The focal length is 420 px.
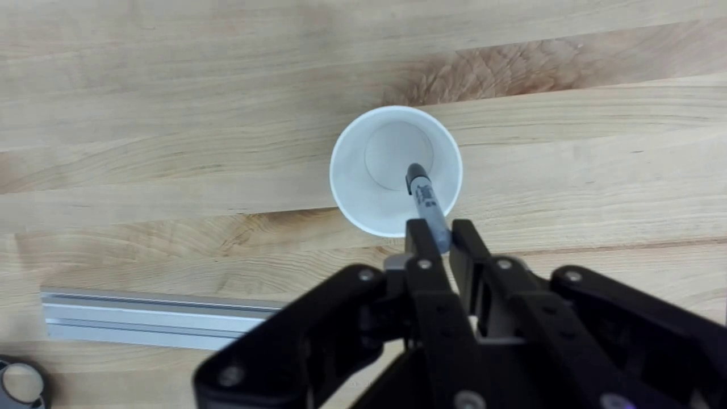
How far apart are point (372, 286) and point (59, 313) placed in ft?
1.44

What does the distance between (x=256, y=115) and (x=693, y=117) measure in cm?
37.7

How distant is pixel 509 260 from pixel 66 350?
0.54 m

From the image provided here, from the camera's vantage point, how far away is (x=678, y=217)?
1.216 feet

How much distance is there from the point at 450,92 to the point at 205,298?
1.050 ft

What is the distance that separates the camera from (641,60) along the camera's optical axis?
342mm

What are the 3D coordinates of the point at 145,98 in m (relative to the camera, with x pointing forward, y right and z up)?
(0.394, -0.208, 0.102)

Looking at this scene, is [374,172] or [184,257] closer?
[374,172]

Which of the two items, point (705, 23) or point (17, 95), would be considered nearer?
point (705, 23)

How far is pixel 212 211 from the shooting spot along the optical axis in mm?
414

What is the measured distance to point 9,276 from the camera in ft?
1.50

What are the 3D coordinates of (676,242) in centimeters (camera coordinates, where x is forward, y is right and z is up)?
(37.6, 28.0, -3.3)

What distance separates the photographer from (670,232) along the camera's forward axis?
1.228ft

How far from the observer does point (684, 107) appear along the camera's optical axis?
348 mm

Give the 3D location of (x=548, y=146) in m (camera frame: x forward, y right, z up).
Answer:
(0.366, 0.160, 0.052)

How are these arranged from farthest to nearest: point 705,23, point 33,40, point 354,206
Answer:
point 33,40, point 705,23, point 354,206

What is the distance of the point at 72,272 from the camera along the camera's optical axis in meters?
0.45

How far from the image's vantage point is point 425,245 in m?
0.14

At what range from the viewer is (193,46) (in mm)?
377

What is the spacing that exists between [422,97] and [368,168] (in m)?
0.08

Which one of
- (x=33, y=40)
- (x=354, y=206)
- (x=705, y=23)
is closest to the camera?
(x=354, y=206)

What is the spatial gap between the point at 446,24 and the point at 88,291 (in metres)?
0.45
